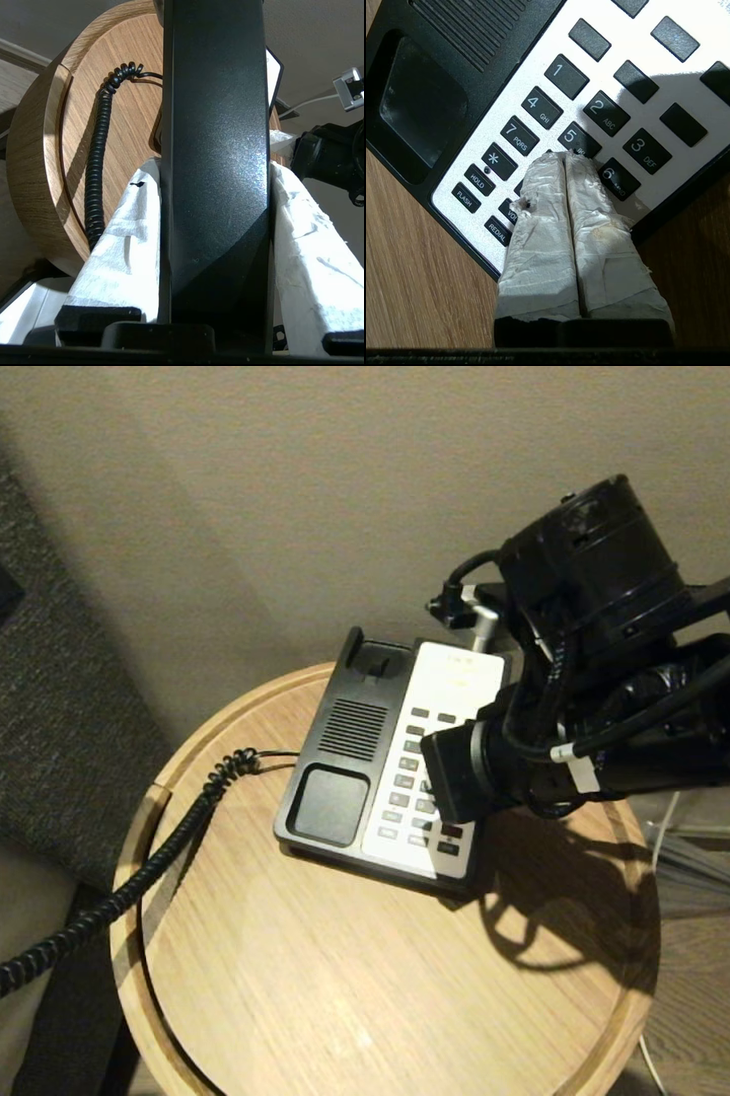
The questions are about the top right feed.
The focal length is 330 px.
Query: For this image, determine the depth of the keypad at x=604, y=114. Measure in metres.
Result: I'd estimate 0.122m.
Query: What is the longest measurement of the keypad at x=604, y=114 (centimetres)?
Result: It's 1.5cm long.
